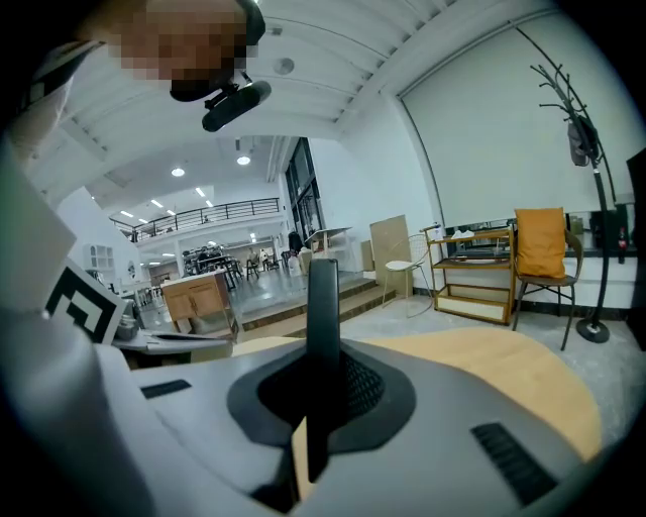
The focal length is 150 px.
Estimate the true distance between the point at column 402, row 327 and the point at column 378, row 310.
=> 0.43 meters
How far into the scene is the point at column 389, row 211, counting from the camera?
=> 1.87 meters
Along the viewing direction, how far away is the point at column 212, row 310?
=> 1.24 meters
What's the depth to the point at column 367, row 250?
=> 2.36 meters
